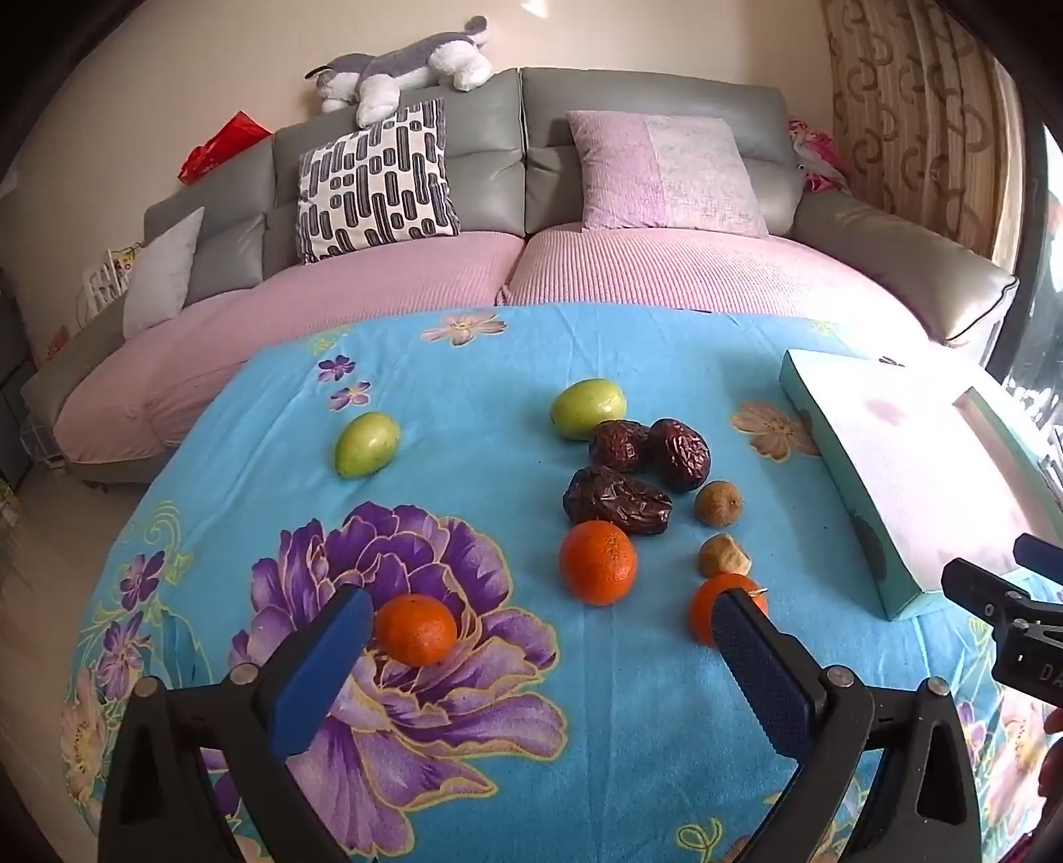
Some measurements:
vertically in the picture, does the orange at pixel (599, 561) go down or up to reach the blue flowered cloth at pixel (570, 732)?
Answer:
down
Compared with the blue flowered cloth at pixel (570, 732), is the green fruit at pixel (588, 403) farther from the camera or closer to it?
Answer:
farther
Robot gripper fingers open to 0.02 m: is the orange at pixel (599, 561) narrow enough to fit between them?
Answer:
no
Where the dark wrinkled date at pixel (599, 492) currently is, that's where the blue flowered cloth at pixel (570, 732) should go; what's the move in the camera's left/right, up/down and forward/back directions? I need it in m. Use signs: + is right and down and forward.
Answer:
+0.017, -0.095, +0.058
